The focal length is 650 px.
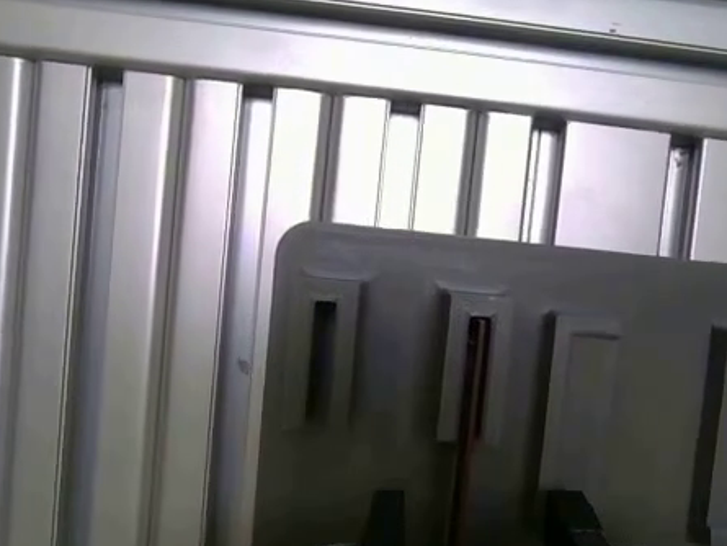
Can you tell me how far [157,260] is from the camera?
0.589 feet

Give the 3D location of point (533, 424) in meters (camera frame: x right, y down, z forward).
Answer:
(0.045, 0.040, 0.167)

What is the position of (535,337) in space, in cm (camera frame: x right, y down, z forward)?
(4.5, 1.7, 16.6)

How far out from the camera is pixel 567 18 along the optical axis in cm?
17.6

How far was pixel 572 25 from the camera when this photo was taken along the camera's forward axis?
0.176 m

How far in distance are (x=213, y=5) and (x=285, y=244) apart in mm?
69

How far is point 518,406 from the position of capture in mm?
167

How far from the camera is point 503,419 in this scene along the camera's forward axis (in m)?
0.167

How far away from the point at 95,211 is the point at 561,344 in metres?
0.129

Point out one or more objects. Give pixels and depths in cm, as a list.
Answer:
- grey tray (644, 317): 16.6 cm

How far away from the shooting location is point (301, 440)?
0.170 m

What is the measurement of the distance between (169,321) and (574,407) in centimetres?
11.0

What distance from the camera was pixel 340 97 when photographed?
17.9 centimetres

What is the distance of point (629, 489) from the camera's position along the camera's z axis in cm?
16.7

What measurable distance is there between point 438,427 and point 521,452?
2.4 centimetres
